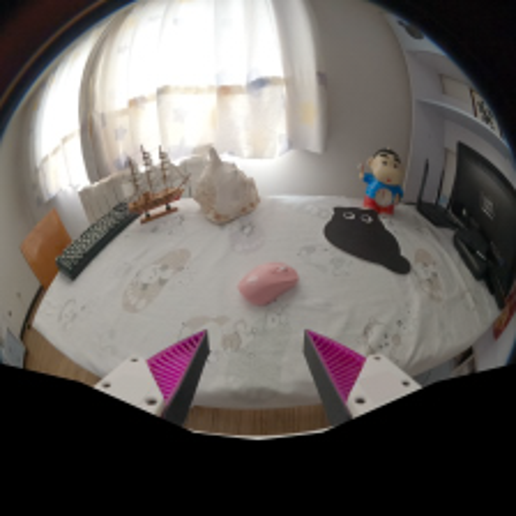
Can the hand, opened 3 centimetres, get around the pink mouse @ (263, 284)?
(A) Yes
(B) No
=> B
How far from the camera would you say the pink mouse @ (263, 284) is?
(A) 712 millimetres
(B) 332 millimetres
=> B
